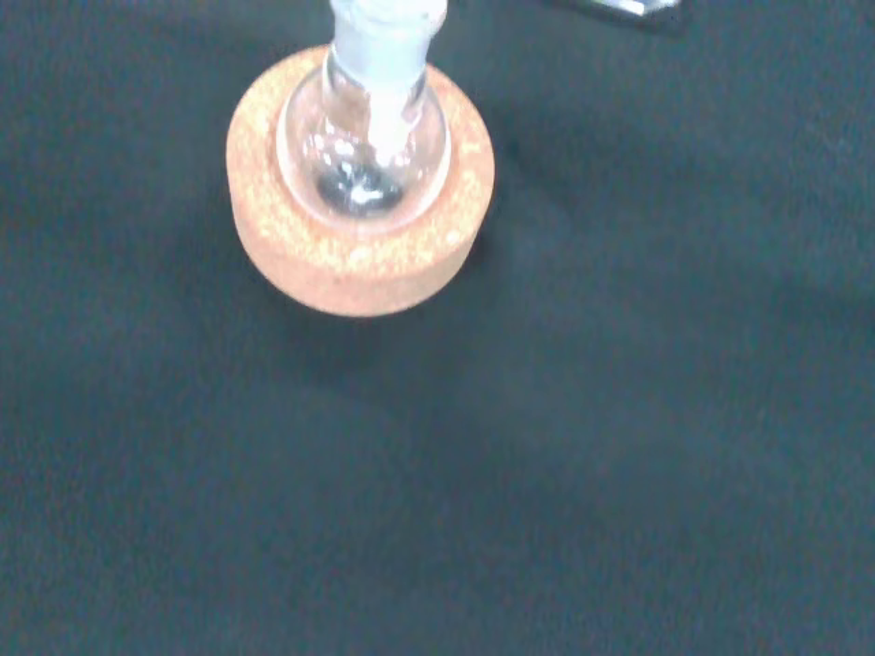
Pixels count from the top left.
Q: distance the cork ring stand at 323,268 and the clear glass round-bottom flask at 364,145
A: about 3.5 cm
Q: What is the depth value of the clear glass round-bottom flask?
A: about 22.5 cm
